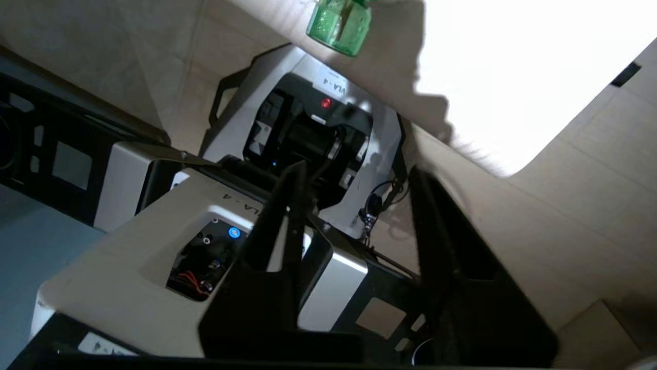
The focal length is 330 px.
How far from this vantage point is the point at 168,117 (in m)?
1.30

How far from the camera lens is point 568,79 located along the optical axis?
0.30m

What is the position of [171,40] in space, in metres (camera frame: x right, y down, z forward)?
(-0.568, -0.525, 1.177)

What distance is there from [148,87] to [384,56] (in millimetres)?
1248

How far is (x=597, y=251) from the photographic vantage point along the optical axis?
1174mm

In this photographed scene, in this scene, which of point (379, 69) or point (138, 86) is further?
point (138, 86)

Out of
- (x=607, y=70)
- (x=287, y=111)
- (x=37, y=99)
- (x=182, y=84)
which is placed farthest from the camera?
(x=182, y=84)

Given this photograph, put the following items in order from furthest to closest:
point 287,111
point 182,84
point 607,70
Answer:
point 182,84 → point 287,111 → point 607,70

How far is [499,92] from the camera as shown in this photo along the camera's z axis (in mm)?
319

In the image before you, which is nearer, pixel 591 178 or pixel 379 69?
pixel 379 69

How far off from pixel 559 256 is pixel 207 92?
1.44 m

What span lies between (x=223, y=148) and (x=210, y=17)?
1.604ft

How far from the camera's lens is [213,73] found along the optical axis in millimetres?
1193

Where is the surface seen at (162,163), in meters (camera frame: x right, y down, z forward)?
(-0.225, -0.031, 0.444)

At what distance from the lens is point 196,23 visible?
1129 mm

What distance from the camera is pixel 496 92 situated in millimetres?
319

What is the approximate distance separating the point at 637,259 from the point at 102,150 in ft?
5.18

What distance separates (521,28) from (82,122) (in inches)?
20.49

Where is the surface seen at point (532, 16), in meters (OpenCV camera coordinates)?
(0.178, -0.150, 0.289)

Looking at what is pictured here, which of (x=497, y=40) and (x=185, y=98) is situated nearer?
(x=497, y=40)

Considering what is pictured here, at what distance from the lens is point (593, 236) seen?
1.15m

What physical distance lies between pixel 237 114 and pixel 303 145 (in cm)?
20.1

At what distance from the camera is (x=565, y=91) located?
0.31 m
